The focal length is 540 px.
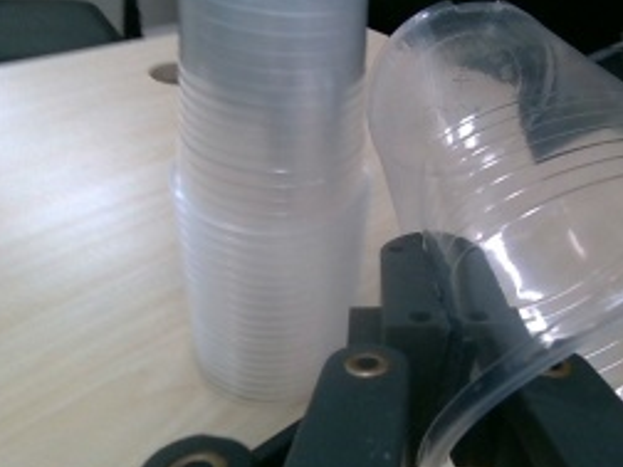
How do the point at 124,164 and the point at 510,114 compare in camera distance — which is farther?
the point at 124,164

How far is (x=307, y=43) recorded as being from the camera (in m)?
0.147

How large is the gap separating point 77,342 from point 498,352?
22.2 cm

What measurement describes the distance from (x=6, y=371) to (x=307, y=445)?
221 millimetres

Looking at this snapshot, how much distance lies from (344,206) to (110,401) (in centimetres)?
12.8

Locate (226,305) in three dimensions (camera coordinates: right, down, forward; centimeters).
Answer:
(-3.0, 2.6, 19.6)

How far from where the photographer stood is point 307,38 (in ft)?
0.479

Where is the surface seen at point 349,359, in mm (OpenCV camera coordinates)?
(5, 17, 73)

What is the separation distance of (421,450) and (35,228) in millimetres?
285

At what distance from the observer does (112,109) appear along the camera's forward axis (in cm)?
42.4

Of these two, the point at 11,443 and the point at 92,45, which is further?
the point at 92,45

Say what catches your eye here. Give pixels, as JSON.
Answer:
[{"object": "single clear plastic cup", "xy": [616, 270]}]

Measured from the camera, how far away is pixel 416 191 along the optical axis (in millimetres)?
120

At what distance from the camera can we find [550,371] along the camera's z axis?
68 mm

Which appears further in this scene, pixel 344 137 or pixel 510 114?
pixel 344 137

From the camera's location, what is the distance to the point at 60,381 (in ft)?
0.764

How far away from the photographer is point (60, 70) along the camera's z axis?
471 mm

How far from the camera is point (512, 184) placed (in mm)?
86
